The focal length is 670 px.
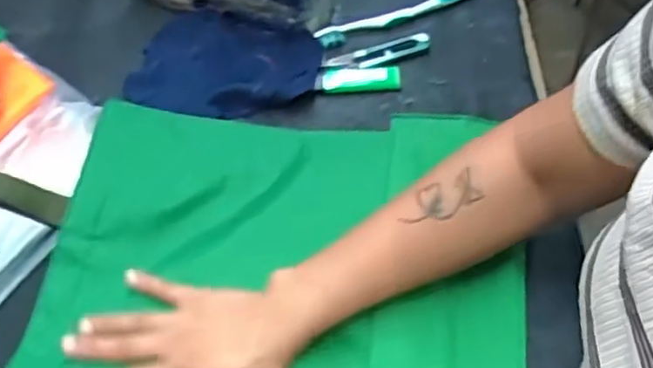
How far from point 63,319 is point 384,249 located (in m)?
0.248

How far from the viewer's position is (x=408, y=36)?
0.637m

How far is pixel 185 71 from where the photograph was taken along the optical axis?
61.3 cm

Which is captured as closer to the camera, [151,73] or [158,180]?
[158,180]

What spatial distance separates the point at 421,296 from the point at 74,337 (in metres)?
0.255

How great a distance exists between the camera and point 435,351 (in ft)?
1.551

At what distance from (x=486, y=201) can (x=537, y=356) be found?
13.3cm

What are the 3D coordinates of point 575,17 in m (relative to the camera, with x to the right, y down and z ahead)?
(0.654, -0.434, 1.750)

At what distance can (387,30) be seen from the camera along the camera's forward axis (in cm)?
64.5

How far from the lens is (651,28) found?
31.3 cm

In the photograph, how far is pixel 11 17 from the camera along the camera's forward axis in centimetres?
68.8

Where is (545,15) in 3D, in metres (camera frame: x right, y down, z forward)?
(0.562, -0.432, 1.716)

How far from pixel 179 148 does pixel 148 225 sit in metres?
0.070

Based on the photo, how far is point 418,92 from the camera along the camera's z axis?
0.604m

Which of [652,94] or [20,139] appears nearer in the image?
[652,94]

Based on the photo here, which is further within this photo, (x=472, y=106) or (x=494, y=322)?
(x=472, y=106)

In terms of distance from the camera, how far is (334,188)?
0.555 meters

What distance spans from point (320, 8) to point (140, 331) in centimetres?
34.0

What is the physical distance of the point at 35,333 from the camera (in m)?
0.488

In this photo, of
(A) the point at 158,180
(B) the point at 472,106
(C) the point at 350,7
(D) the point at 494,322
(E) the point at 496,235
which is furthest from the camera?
(C) the point at 350,7

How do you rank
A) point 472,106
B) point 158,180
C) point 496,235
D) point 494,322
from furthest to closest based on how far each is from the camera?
point 472,106 > point 158,180 > point 494,322 > point 496,235

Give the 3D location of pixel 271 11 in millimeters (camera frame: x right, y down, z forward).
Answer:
(-51, -160, 632)

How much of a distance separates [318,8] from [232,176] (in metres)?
0.190
